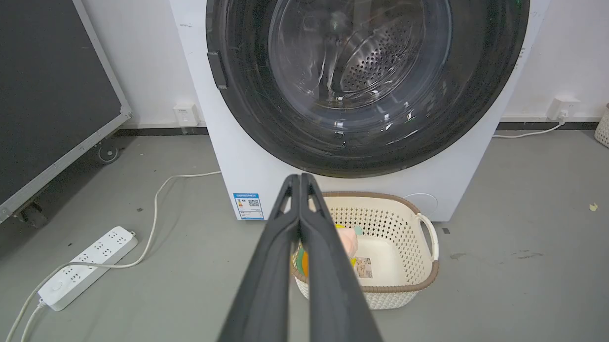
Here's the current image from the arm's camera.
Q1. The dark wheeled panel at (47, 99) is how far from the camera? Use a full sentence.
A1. The dark wheeled panel at (47, 99) has a depth from the camera of 748 mm.

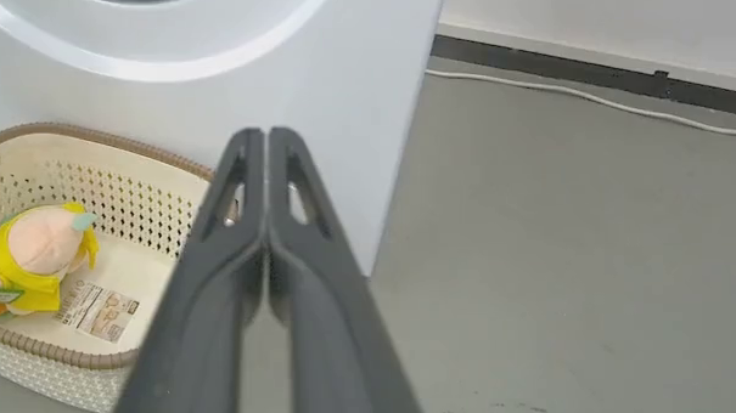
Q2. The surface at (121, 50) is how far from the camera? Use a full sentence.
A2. The surface at (121, 50) has a depth from the camera of 550 mm.

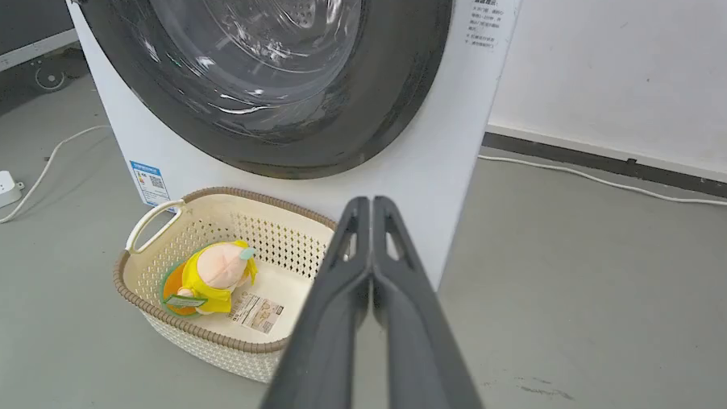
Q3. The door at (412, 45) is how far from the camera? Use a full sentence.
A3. The door at (412, 45) has a depth from the camera of 385 mm.

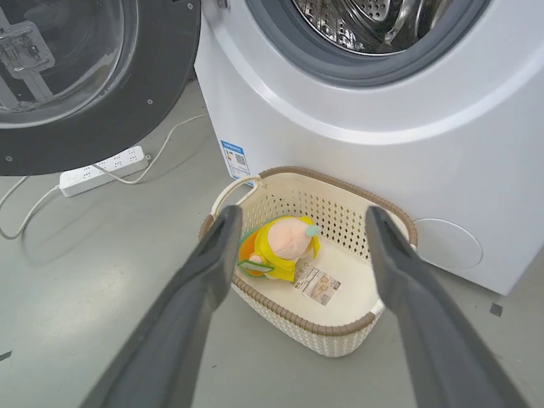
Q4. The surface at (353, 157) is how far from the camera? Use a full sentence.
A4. The surface at (353, 157) has a depth from the camera of 474 mm.

